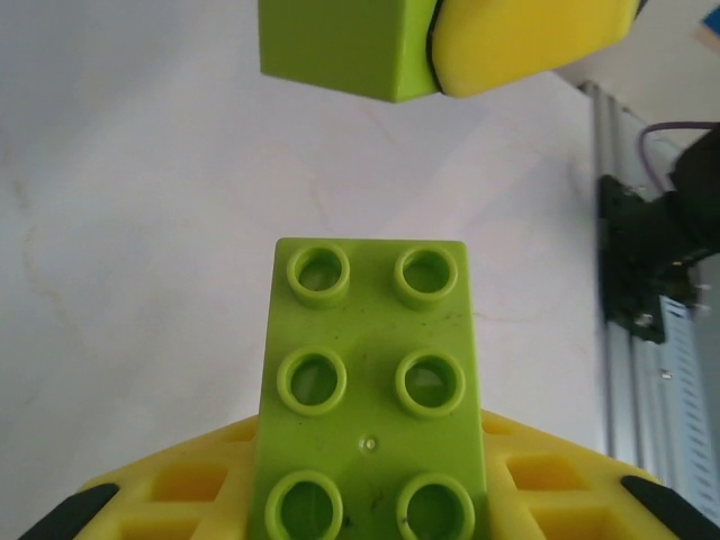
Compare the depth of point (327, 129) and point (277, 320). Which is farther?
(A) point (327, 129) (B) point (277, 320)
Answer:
(A)
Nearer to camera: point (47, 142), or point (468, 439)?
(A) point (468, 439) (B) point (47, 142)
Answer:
(A)
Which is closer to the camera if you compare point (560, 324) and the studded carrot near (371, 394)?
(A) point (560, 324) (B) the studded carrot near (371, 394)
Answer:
(B)
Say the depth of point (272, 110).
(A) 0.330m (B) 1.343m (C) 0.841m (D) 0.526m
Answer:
(A)
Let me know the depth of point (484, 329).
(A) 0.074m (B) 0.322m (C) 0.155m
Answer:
(B)
